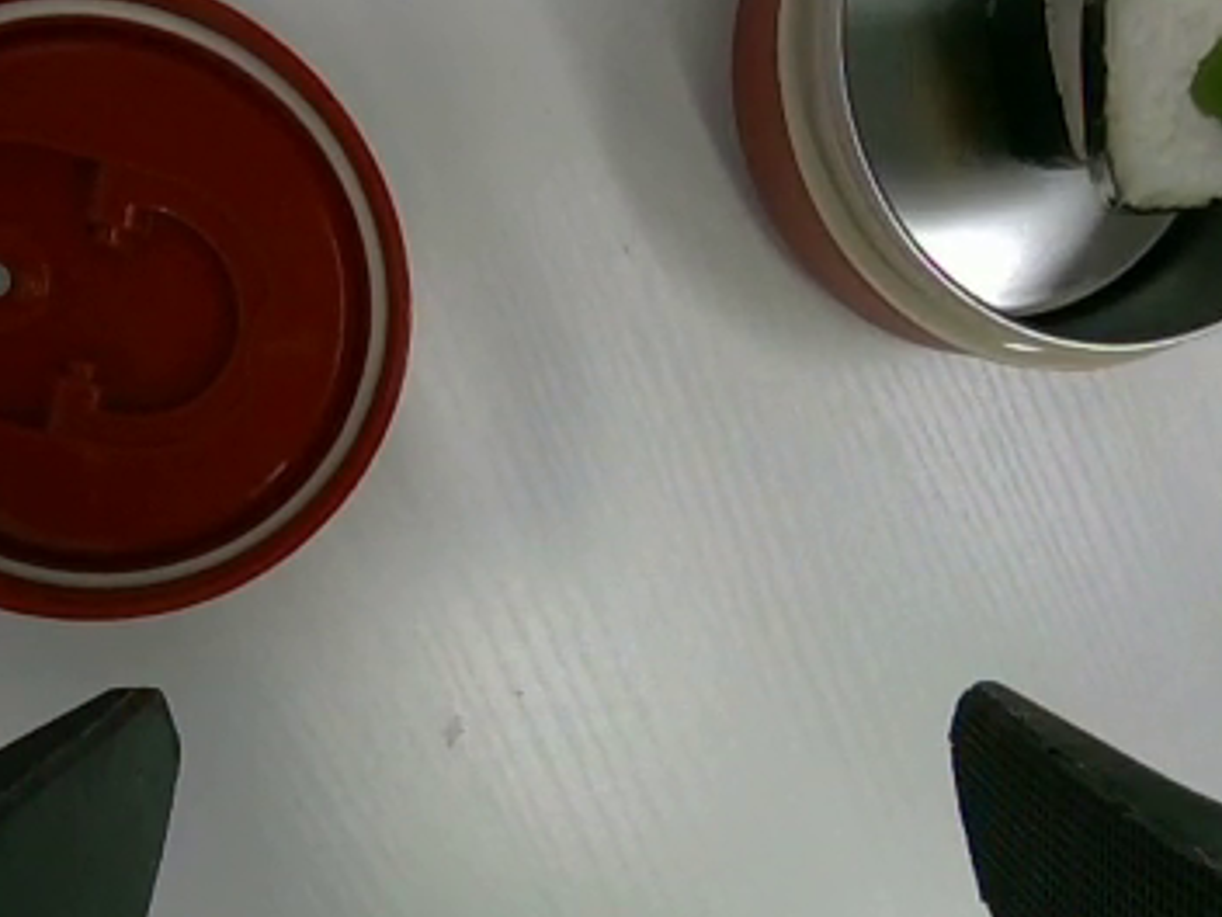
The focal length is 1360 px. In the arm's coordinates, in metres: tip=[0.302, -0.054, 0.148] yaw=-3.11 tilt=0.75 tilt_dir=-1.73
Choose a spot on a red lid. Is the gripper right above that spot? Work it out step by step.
Red lid: pixel (74, 276)
Spot straight below the gripper: (451, 552)
Error right in the picture ≈ -0.070 m
Error up in the picture ≈ 0.056 m
Picture right, in the arm's axes = (cos(yaw), sin(yaw)) = (cos(-3.11), sin(-3.11)) = (-1.000, -0.032)
Picture up, in the arm's axes = (-sin(yaw), cos(yaw)) = (0.032, -1.000)
Move = error right × picture right + error up × picture up = -0.070 × (-1.000, -0.032) + 0.056 × (0.032, -1.000) = (0.072, -0.054) m
New position = tip + move = (0.302, -0.054) + (0.072, -0.054) = (0.374, -0.108) m
Distance to move = √(0.072² + (-0.054)²) = 0.090 m
Lined up (within 0.02 m)? 0.090 ≥ 0.02, so no
